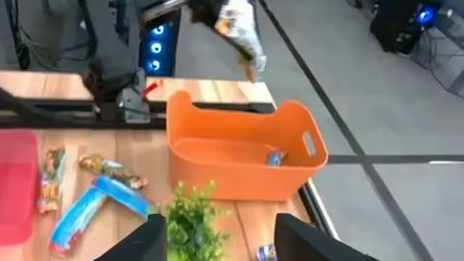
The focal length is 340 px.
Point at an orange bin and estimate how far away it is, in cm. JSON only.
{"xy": [222, 140], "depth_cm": 72.0}
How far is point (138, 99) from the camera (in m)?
0.724
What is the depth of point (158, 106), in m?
0.748
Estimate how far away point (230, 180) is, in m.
0.567
